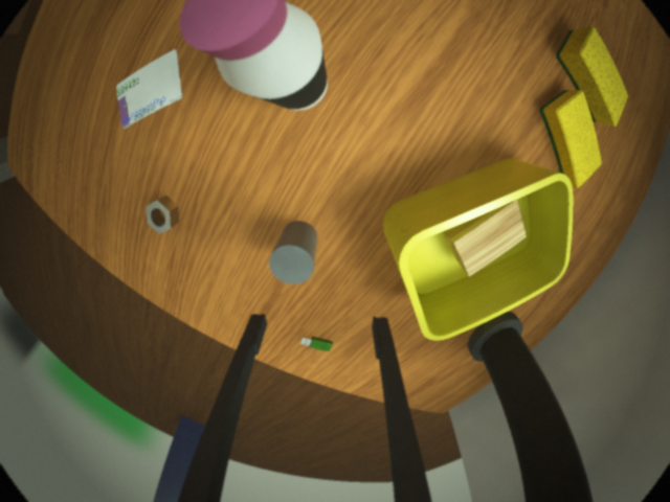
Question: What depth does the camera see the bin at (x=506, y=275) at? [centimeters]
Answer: 21.7cm

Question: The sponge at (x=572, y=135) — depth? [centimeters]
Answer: 14.2cm

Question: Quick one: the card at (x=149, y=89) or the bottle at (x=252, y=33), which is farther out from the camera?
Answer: The card

